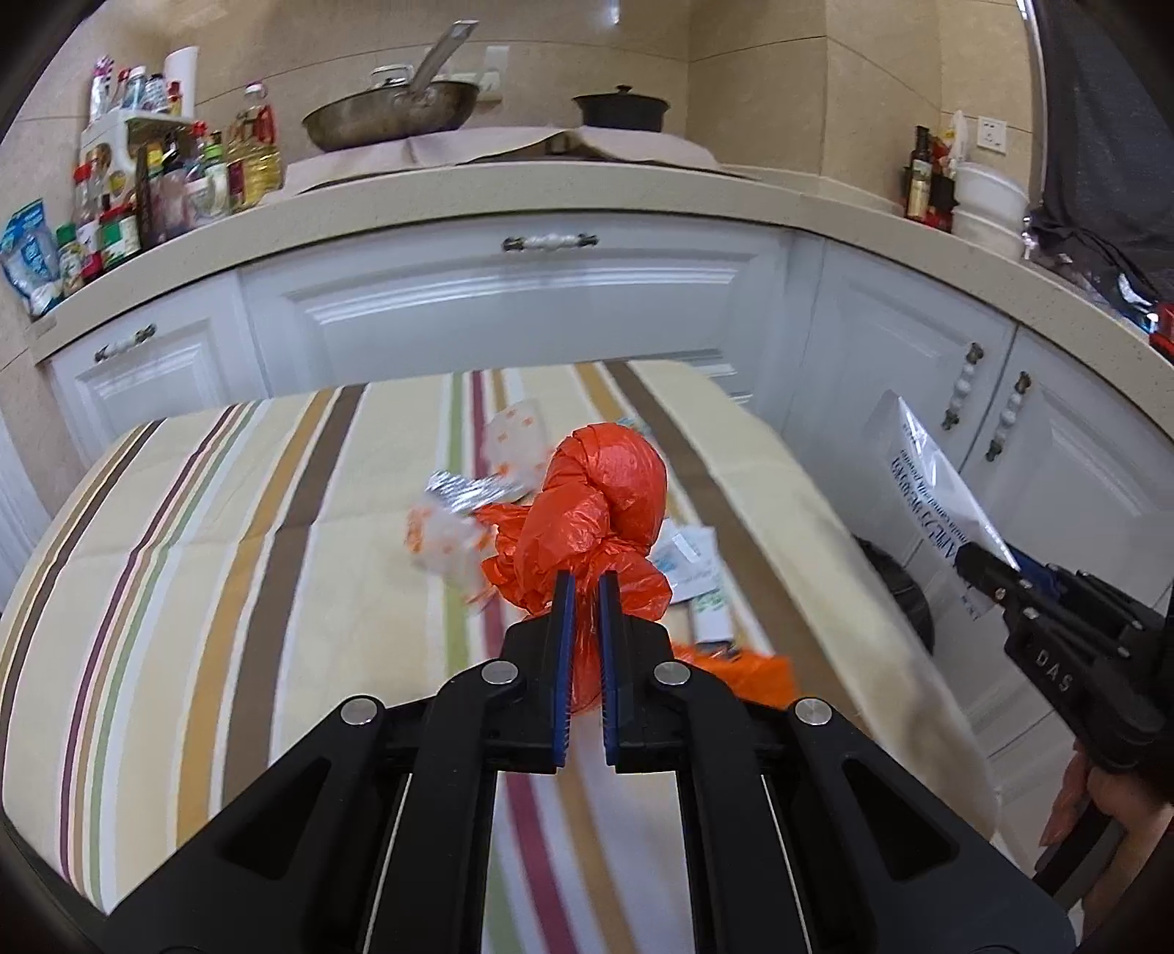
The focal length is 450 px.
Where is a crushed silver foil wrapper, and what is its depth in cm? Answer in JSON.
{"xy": [462, 494], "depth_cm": 27.5}
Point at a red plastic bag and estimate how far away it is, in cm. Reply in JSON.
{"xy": [596, 511], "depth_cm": 12.7}
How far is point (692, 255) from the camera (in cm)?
58.1
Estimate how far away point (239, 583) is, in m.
0.219
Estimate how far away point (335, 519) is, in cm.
27.2
